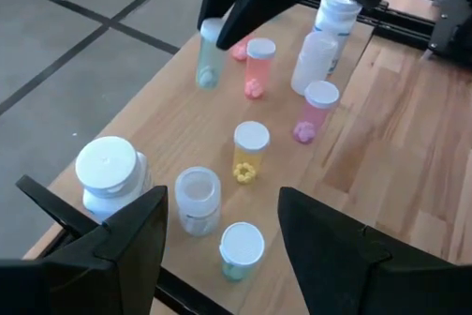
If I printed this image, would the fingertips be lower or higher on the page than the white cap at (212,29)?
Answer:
lower
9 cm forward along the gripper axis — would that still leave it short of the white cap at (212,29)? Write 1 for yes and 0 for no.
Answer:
1
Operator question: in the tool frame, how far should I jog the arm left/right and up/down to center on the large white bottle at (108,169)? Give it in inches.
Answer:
left 2.7 in; down 0.9 in
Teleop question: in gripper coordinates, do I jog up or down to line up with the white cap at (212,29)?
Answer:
up
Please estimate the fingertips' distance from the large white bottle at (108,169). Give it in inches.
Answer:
4.2 in
